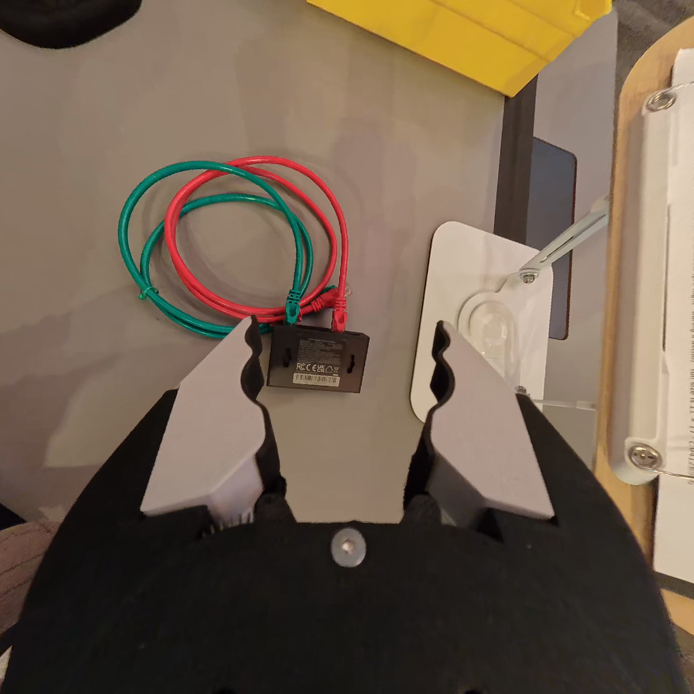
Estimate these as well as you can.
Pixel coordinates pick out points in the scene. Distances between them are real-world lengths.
Tell me the distance between point (465, 668) and point (442, 570). Answer: 1 cm
Tell me the distance between point (321, 90) and point (205, 269). Answer: 23 cm
Tell me the distance between point (121, 215) and point (662, 363). Answer: 35 cm
From the camera, how far is point (321, 90)? Answer: 30 cm
Estimate how far from the lens point (365, 90) is. Answer: 32 cm
depth of point (465, 668) Answer: 4 cm
